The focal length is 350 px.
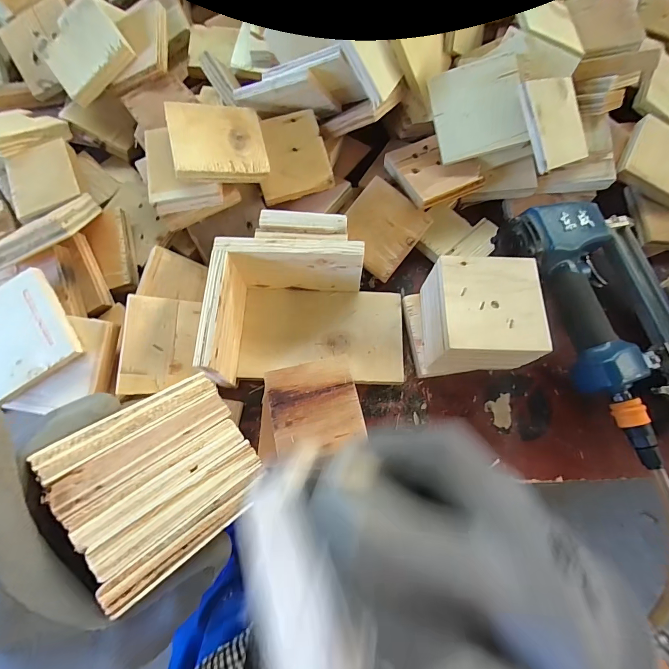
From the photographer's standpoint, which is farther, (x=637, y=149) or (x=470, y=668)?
(x=637, y=149)

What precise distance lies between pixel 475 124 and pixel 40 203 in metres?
0.474

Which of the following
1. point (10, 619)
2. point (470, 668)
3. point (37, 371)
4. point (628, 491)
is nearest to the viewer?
point (470, 668)

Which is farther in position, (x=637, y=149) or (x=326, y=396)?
(x=637, y=149)

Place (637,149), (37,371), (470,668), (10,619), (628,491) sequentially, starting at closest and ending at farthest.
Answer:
(470,668), (10,619), (37,371), (628,491), (637,149)

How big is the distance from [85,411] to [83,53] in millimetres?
464

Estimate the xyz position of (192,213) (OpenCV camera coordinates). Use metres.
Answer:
(-0.148, -0.126, 0.368)

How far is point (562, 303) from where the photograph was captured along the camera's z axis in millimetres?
354

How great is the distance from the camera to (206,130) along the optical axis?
34.9 centimetres

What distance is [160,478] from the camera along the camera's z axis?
0.173 m

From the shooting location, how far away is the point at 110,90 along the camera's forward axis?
431 mm

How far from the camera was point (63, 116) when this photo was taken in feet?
1.416

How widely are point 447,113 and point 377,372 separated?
291 millimetres

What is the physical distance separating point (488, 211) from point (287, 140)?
0.261m

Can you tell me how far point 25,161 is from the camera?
15.37 inches

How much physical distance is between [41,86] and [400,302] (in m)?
0.527

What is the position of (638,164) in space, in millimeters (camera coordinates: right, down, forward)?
(350, -196, 407)

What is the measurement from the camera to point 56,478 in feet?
0.510

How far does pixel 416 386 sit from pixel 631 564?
260 millimetres

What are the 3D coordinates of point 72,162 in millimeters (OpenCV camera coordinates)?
(-300, -197, 405)

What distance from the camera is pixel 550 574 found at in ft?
0.445

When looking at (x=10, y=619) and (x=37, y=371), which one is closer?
(x=10, y=619)

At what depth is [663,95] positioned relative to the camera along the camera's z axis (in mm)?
449
